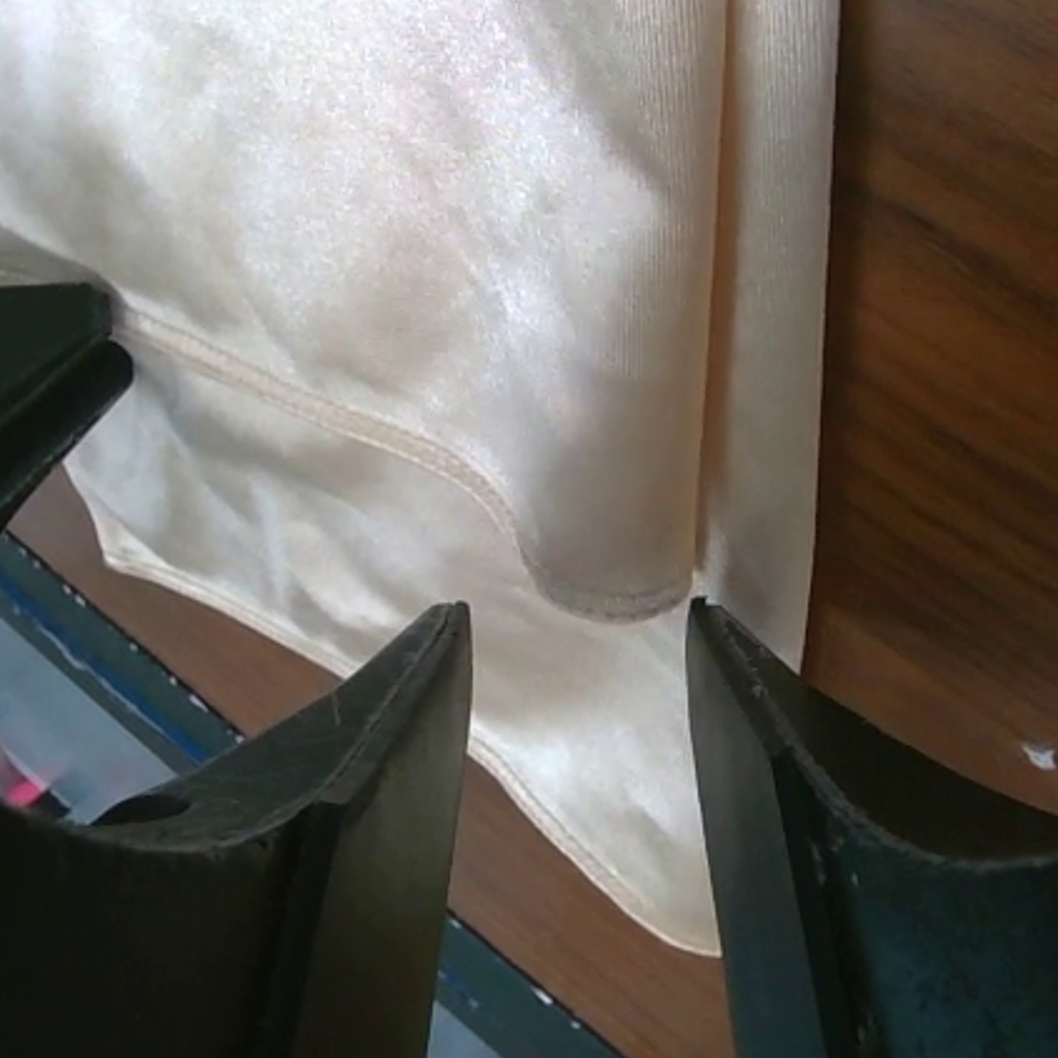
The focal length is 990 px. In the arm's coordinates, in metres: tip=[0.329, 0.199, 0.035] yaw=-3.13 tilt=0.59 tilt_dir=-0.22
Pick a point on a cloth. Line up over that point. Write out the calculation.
Cloth: at (441, 178)
Spot straight below the gripper: (610, 578)
Gap right in the picture ≈ -0.035 m
Gap up in the picture ≈ 0.053 m
Picture right, in the arm's axes = (cos(yaw), sin(yaw)) = (cos(-3.13), sin(-3.13)) = (-1.000, -0.012)
Picture up, in the arm's axes = (-sin(yaw), cos(yaw)) = (0.012, -1.000)
Move = gap right * picture right + gap up * picture up = -0.035 * (-1.000, -0.012) + 0.053 * (0.012, -1.000) = (0.036, -0.053) m
New position = tip + move = (0.329, 0.199) + (0.036, -0.053) = (0.365, 0.146) m
Length of the move = sqrt(0.036^2 + (-0.053)^2) = 0.064 m
Lined up before moving (within 0.02 m)? 0.064 >= 0.02, so no
